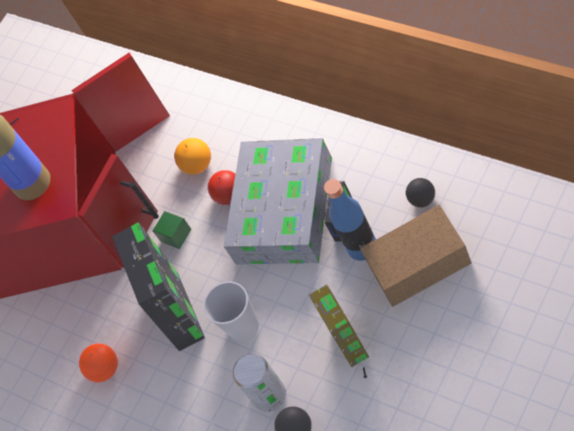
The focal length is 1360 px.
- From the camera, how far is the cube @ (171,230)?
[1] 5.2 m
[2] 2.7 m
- 2
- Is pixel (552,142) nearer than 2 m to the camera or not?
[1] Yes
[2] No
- 2
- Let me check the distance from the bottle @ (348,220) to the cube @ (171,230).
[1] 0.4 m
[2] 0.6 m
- 1
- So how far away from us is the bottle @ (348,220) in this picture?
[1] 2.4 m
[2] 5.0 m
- 1
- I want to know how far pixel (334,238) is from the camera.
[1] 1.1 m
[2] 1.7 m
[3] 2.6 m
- 3
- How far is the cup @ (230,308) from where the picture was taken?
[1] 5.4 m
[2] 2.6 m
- 2
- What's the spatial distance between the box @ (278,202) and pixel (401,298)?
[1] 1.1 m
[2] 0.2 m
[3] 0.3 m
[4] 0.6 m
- 3
